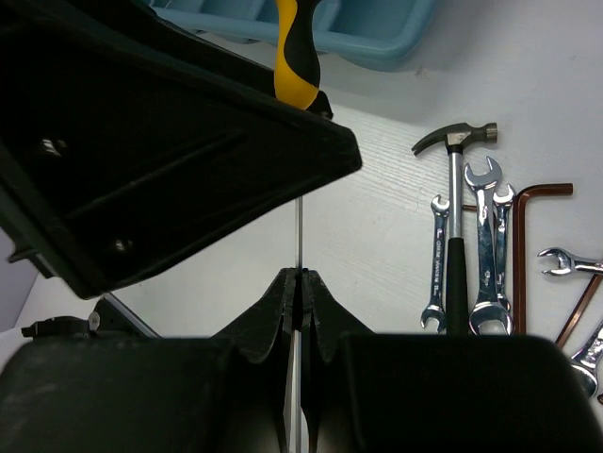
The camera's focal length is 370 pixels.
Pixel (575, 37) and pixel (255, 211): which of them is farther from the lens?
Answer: pixel (575, 37)
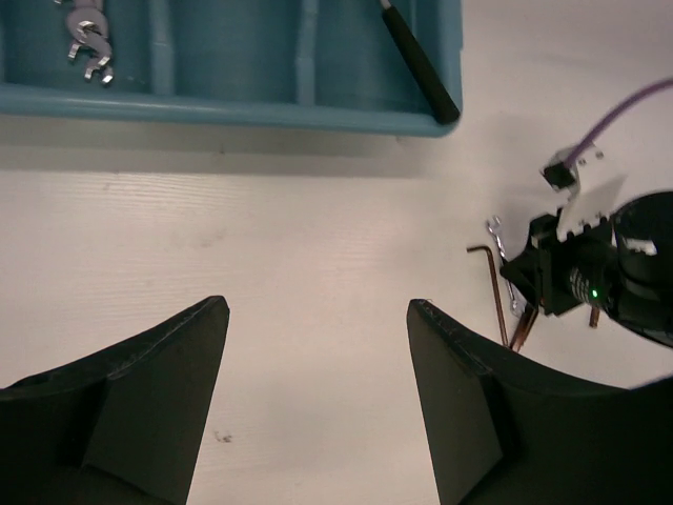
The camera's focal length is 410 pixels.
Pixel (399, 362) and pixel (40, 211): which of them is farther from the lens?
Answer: pixel (399, 362)
